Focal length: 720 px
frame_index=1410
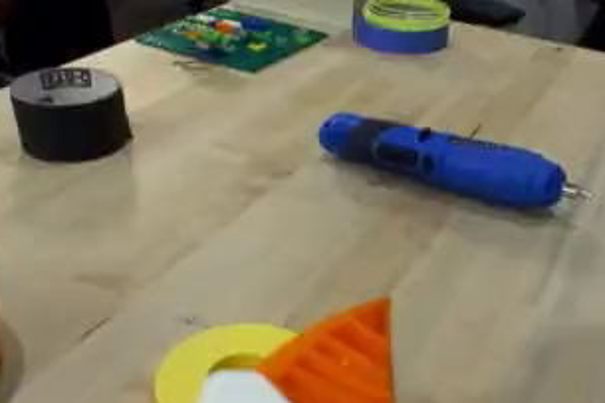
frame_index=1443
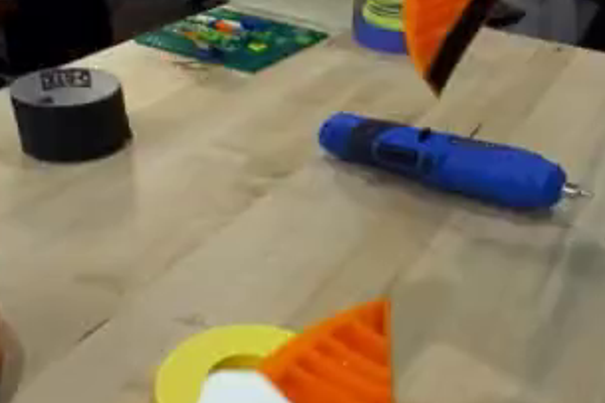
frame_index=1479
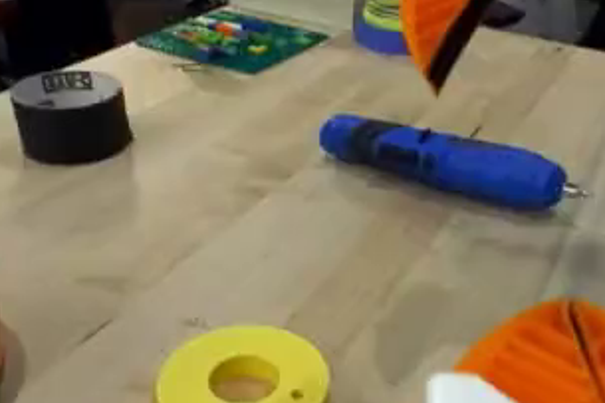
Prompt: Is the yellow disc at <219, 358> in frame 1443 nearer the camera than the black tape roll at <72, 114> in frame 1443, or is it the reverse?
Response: yellow disc

